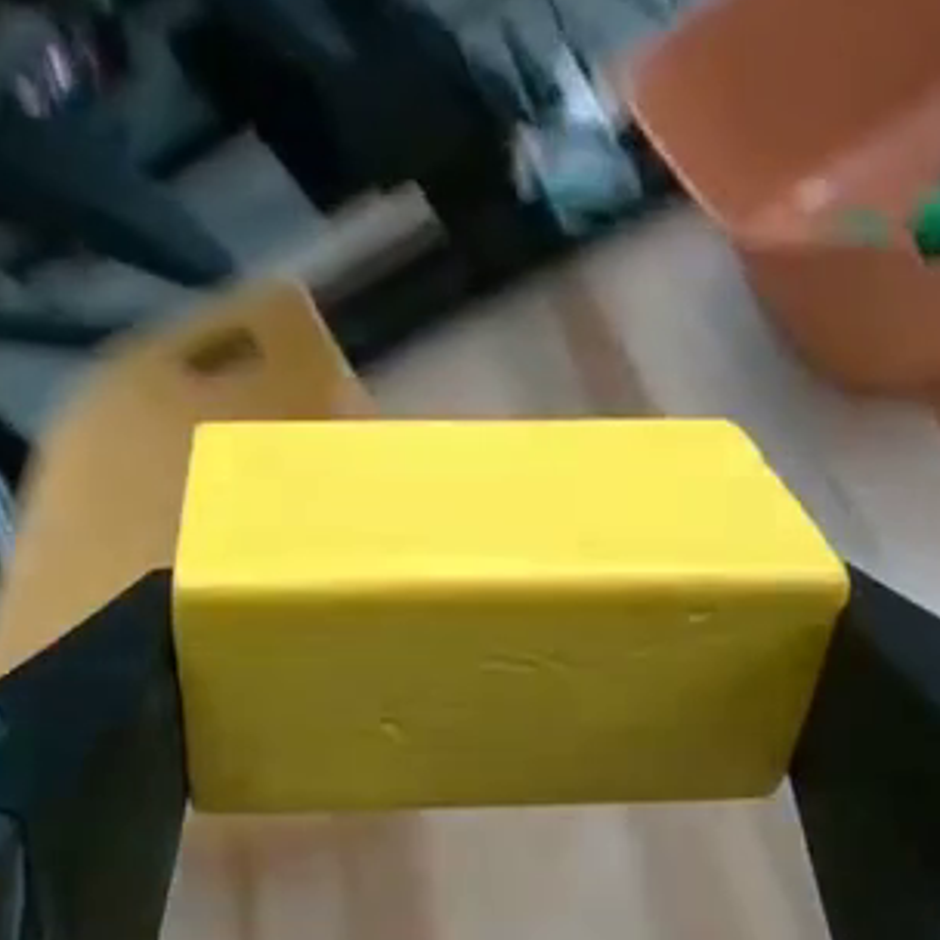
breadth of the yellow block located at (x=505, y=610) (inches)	1.5
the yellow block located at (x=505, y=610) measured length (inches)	2.3
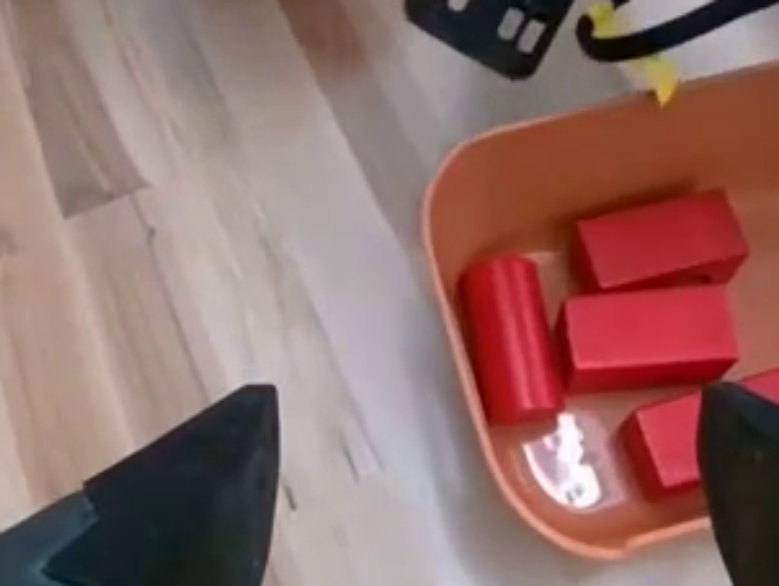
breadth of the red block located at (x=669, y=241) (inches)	1.3
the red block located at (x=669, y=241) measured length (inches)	2.6
